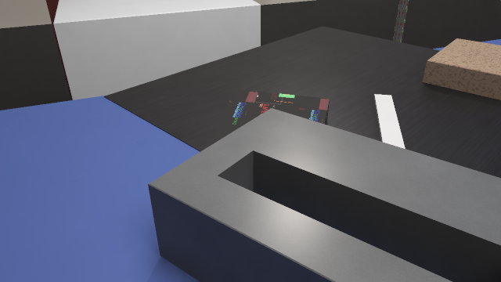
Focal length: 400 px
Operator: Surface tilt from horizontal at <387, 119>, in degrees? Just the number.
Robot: 0
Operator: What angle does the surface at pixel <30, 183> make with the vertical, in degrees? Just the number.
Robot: 90
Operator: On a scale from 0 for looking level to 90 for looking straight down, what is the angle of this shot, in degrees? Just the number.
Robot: 30
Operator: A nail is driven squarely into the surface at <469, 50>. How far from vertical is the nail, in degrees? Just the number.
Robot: 0
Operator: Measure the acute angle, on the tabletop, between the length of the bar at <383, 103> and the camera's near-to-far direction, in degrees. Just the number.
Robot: 12
